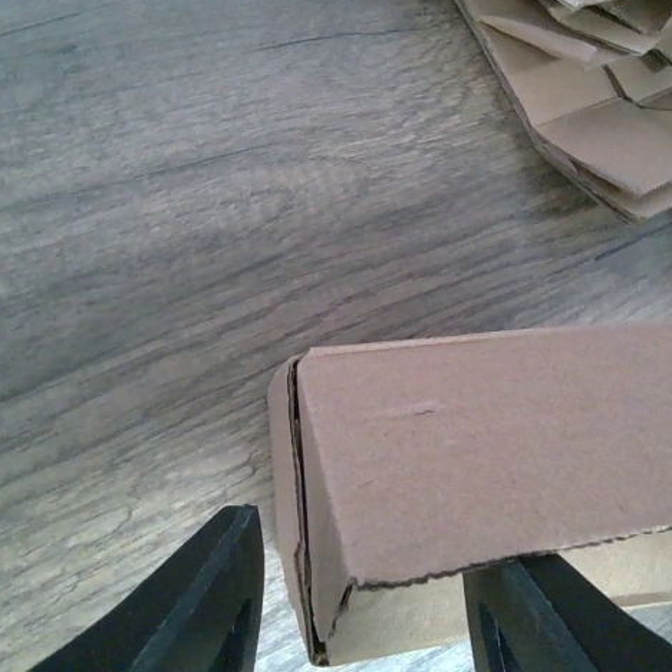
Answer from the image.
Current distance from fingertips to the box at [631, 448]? Right now, the box at [631, 448] is 0.047 m from the gripper tips.
